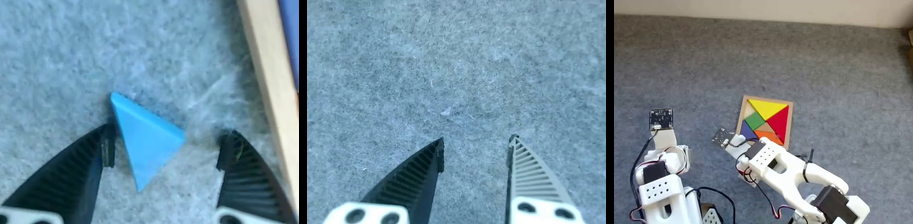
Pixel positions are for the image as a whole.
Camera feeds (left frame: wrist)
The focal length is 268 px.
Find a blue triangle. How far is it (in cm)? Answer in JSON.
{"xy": [146, 137], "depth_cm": 10.6}
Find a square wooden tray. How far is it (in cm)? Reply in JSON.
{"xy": [253, 51], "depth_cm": 9.5}
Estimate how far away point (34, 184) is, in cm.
8.5
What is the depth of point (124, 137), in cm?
10.7
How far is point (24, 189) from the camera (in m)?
0.083
